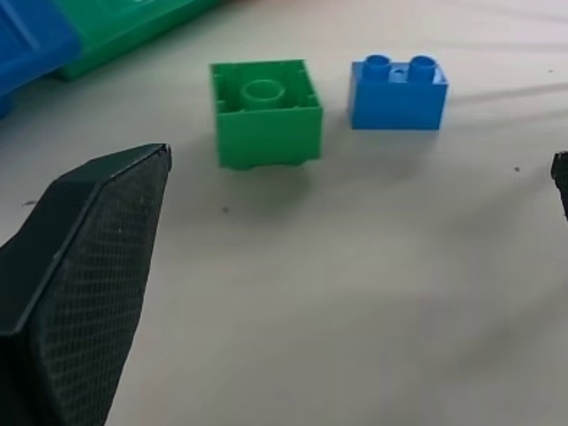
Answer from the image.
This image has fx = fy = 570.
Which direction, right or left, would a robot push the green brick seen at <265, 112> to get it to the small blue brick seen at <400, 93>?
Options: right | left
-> right
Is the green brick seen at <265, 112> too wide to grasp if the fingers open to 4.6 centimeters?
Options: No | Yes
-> No
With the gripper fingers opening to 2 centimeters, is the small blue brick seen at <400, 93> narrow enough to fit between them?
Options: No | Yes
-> No
